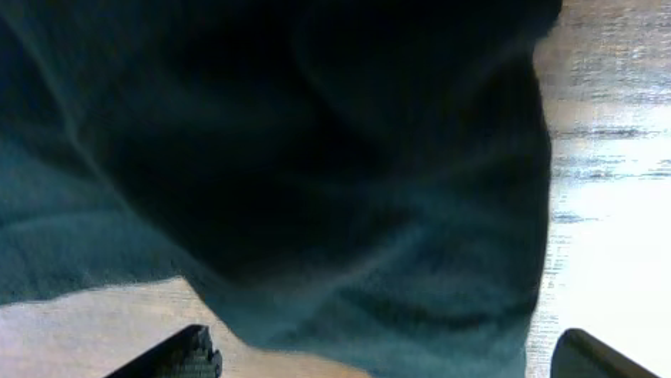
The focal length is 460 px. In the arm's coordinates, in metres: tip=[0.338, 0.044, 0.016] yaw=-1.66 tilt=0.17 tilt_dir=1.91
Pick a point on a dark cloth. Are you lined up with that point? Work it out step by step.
Dark cloth: at (237, 116)
Where the gripper would land: (387, 325)
Gap right in the picture ≈ -0.026 m
Gap up in the picture ≈ 0.048 m
Picture right, in the arm's axes = (cos(yaw), sin(yaw)) = (cos(-1.66), sin(-1.66)) = (-0.089, -0.996)
Picture up, in the arm's axes = (-sin(yaw), cos(yaw)) = (0.996, -0.089)
Move = gap right × picture right + gap up × picture up = -0.026 × (-0.089, -0.996) + 0.048 × (0.996, -0.089) = (0.050, 0.022) m
Goal = tip + move = (0.338, 0.044) + (0.050, 0.022) = (0.388, 0.066) m
Distance to move = √(0.050² + 0.022²) = 0.055 m
Lined up (within 0.02 m)? 0.055 ≥ 0.02, so no
